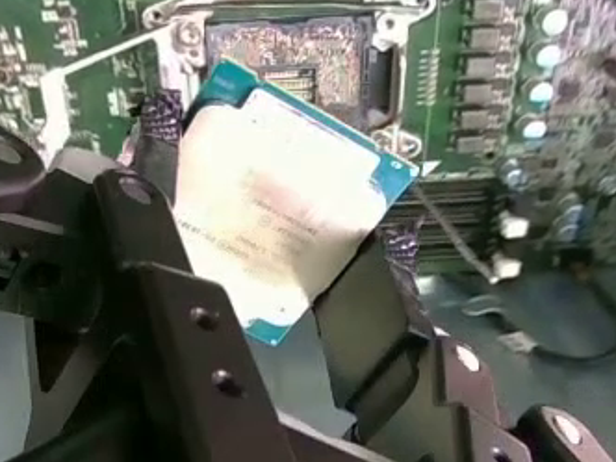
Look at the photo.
Ranking the spot at pixel 4,99 and the spot at pixel 243,385 by depth, the farther comes out as the spot at pixel 4,99.
From where the picture was taken, the spot at pixel 206,141 is about 13.7 centimeters away.
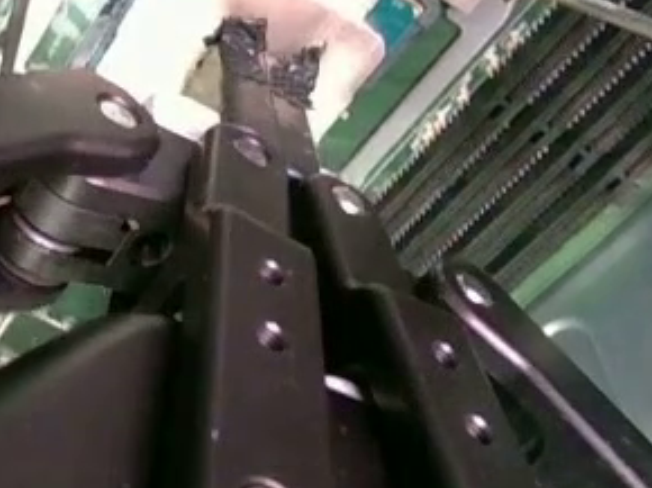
Ranking the spot at pixel 151,23 and the spot at pixel 376,230 by depth, the farther comes out as the spot at pixel 151,23.
From where the picture was taken, the spot at pixel 423,324 is about 10.2 centimeters away.
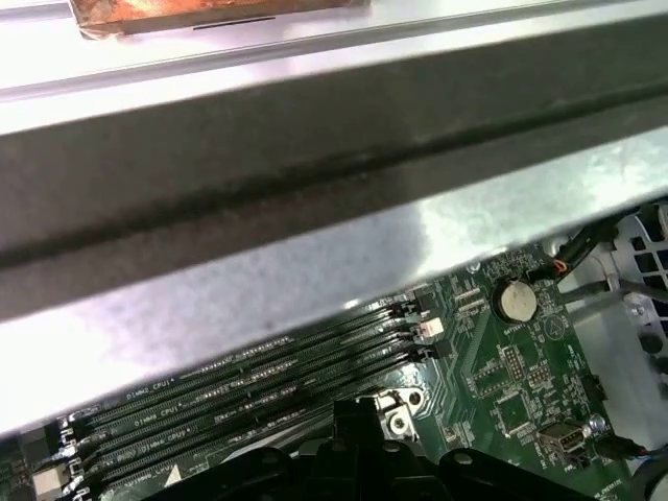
Ranking the spot at pixel 260,484 and the spot at pixel 63,62 by depth, the farther comes out as the spot at pixel 63,62.
From where the picture was taken, the spot at pixel 666,222 is about 21.5 centimeters away.
